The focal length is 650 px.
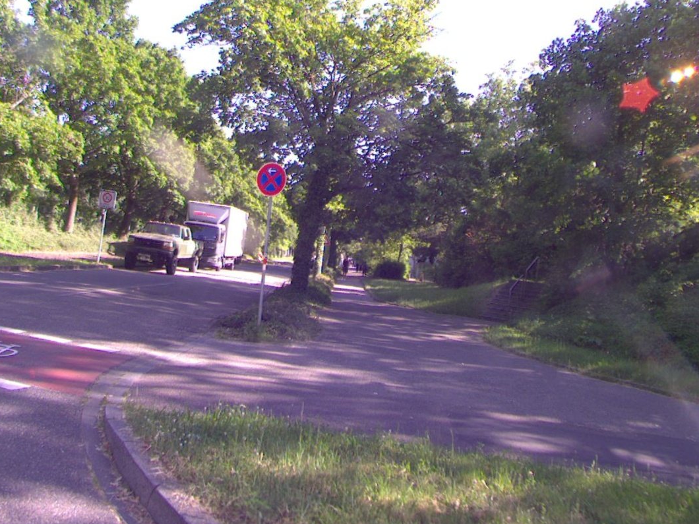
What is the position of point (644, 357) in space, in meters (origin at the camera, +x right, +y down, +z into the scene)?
(6.10, 1.90, 13.82)

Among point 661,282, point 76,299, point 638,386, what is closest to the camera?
point 638,386

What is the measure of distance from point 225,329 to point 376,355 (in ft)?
9.25

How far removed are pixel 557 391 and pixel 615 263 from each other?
46.5 ft

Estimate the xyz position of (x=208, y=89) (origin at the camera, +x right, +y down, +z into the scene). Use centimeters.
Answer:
(-349, -409, 1585)

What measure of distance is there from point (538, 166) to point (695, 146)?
15.0ft

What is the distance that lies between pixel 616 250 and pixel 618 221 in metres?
3.01

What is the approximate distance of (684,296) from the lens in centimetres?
1495

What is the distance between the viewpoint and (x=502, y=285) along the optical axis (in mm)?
26050

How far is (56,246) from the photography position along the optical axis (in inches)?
1142

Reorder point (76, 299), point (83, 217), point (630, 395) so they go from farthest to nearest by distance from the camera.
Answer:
point (83, 217), point (76, 299), point (630, 395)

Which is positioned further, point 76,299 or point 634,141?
point 634,141

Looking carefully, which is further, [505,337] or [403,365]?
[505,337]

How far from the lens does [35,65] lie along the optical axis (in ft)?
94.5

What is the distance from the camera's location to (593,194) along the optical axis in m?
19.1

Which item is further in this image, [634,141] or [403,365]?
[634,141]

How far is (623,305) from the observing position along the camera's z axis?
18819 mm

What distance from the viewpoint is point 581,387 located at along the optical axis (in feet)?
33.7

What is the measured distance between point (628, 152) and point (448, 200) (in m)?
6.12

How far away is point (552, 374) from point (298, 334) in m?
4.46

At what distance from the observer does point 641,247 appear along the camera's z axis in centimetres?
1912

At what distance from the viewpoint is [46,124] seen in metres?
25.0

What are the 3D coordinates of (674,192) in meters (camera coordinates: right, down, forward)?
(9.94, -2.06, 20.36)
